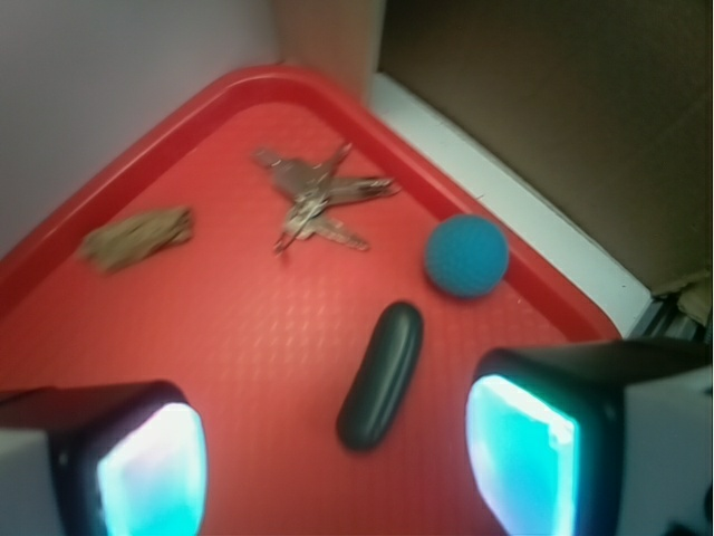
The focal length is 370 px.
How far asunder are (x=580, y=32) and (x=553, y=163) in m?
0.071

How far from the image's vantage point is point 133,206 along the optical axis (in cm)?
21.3

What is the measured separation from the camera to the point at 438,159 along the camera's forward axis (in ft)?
0.737

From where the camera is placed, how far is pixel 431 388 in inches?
7.23

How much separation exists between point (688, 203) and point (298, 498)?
0.228m

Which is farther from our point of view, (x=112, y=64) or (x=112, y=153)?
(x=112, y=153)

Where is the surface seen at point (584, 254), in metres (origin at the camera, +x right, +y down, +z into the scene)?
(0.144, -0.011, 0.209)

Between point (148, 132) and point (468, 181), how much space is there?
0.630 ft

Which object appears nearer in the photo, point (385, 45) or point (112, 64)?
point (112, 64)

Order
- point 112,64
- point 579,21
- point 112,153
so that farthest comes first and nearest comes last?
point 112,153, point 112,64, point 579,21

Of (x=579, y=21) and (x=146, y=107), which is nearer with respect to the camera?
(x=579, y=21)

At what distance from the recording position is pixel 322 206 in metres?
0.205

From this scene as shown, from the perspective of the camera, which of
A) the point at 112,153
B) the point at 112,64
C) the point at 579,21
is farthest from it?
the point at 112,153

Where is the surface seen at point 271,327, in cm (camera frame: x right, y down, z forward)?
(-3.5, 2.8, 19.3)

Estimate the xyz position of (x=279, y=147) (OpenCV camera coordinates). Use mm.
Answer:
(-36, -76, 222)

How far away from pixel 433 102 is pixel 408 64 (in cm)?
2.8

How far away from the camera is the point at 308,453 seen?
0.176m

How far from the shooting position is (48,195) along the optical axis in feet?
0.627

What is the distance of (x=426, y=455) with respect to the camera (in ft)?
0.575

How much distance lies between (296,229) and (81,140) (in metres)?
0.123

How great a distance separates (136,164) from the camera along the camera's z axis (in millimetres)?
207

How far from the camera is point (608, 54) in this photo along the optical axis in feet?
0.454

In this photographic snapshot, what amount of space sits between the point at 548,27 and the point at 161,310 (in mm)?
231
